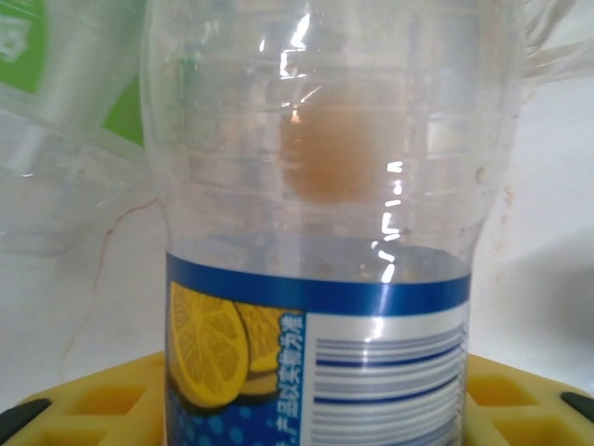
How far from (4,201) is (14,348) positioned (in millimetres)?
63

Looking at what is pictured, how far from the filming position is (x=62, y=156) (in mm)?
102

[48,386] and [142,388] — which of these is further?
[48,386]

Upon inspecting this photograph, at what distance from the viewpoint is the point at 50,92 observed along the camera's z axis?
0.314ft

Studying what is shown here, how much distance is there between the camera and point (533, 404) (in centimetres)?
6.0

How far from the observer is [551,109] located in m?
0.13

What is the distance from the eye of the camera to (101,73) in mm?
100

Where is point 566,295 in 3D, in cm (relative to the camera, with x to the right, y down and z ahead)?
(9.5, 2.6, 12.8)

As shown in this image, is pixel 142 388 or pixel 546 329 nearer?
pixel 142 388

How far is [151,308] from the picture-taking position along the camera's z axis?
0.476 ft

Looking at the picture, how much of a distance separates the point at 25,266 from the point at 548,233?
207 millimetres

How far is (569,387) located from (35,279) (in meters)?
0.18

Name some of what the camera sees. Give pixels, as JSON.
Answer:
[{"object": "lemon-label bottle", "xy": [320, 186]}]

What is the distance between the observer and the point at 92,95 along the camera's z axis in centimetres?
10.0

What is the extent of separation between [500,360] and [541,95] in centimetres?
9.8

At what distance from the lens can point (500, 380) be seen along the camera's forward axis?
69 millimetres

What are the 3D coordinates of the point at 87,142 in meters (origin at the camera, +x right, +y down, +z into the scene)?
(-0.060, -0.023, 0.103)
